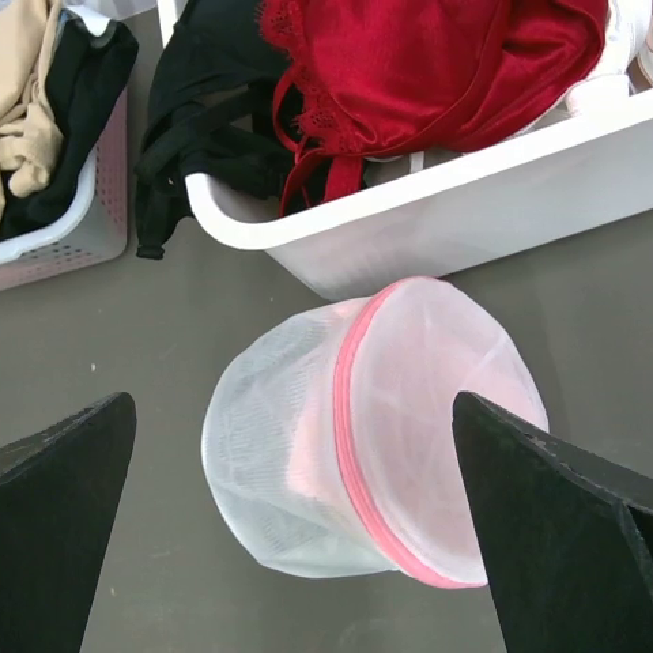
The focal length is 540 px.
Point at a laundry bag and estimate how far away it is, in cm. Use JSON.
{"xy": [373, 437], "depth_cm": 24.0}
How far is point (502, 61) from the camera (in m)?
0.259
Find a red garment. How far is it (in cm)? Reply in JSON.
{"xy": [429, 68], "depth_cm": 25.3}
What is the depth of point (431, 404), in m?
0.270
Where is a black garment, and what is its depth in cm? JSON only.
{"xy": [197, 123], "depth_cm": 27.5}
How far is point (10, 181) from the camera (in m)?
0.390
